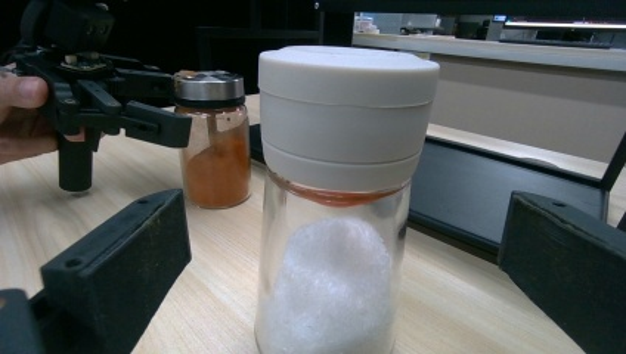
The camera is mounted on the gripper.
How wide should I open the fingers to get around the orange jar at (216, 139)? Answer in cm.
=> 4.8 centimetres
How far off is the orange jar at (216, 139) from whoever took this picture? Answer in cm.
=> 25.8 centimetres
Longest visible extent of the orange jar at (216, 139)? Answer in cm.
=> 11.6 centimetres
